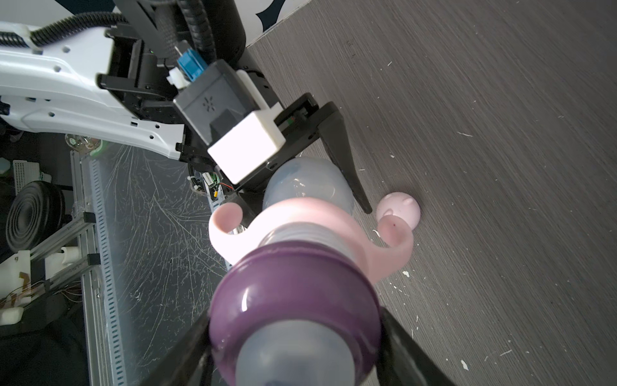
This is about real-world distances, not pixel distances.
Pixel 321,122 and pixel 529,338 sit about 0.41m from each other.
Of pixel 178,252 and pixel 472,347, the shallower in depth is pixel 472,347.
In the real scene, pixel 59,266 and pixel 178,252 are separated by 0.42m, point to point.
